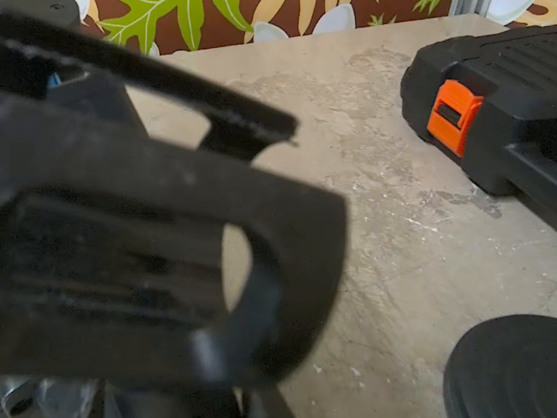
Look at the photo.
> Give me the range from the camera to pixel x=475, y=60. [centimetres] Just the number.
38.3
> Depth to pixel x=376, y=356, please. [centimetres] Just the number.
27.5
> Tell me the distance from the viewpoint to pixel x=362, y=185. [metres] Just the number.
0.386
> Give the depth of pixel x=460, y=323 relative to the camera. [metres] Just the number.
0.299
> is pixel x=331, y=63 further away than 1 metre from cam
No.
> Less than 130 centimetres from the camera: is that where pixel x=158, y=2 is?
Yes.
